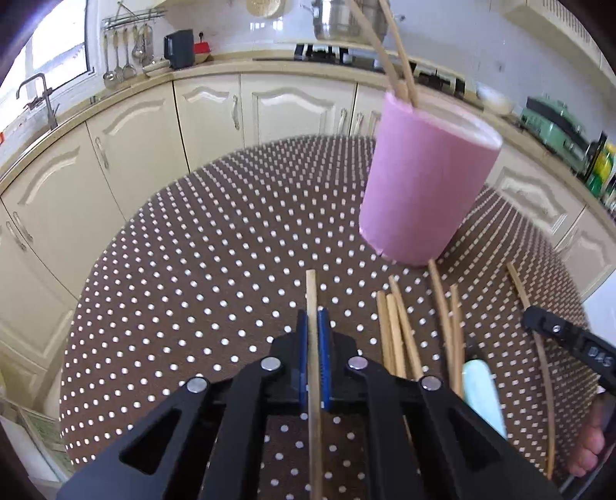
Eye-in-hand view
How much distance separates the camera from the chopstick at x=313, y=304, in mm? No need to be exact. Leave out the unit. 132
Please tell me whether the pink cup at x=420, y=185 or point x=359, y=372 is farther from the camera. pink cup at x=420, y=185
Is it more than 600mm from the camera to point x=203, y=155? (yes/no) yes
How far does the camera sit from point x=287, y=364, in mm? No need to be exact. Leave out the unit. 77
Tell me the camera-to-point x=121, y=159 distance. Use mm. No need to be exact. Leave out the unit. 674
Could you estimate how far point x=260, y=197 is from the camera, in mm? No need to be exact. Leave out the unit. 212
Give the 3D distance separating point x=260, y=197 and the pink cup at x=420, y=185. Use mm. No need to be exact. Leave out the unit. 143
